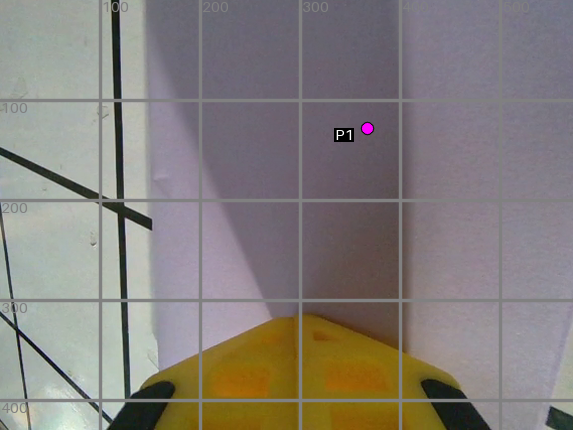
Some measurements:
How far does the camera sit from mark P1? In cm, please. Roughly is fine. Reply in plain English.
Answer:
In camera coordinates, mark P1 has a depth of 7 cm.
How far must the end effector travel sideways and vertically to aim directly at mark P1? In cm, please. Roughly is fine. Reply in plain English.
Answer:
In the wrist camera view, aligning the jaws with mark P1 takes a move of 1 cm to the right and 5 cm up.
